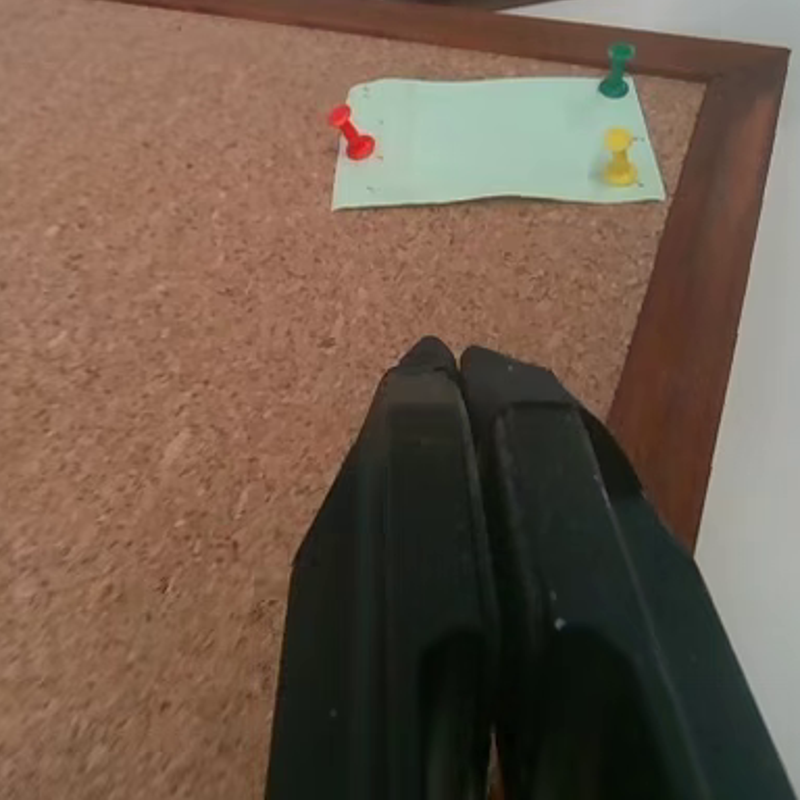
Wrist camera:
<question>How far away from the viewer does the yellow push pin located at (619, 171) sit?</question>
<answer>18.3 cm</answer>
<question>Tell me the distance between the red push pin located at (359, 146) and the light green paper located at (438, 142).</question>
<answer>1.9 cm</answer>
